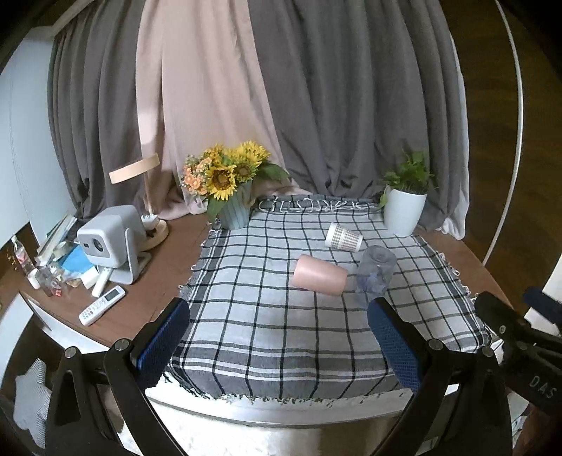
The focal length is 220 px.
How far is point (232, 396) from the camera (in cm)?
37.3
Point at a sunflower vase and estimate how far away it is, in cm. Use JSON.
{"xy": [232, 207], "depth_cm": 65.0}
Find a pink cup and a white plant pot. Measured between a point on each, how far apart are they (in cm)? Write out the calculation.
Pink cup: at (320, 274), depth: about 42.8 cm
White plant pot: at (404, 210), depth: about 57.2 cm
Offset across the image: about 33.7 cm
Depth offset = 57.2 - 42.8 = 14.4 cm
Straight-line distance = sqrt(offset across the image^2 + depth offset^2) = sqrt(33.7^2 + 14.4^2) = 36.6 cm
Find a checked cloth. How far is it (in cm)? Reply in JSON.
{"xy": [267, 323], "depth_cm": 39.5}
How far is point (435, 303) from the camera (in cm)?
38.2
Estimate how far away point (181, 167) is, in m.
0.69
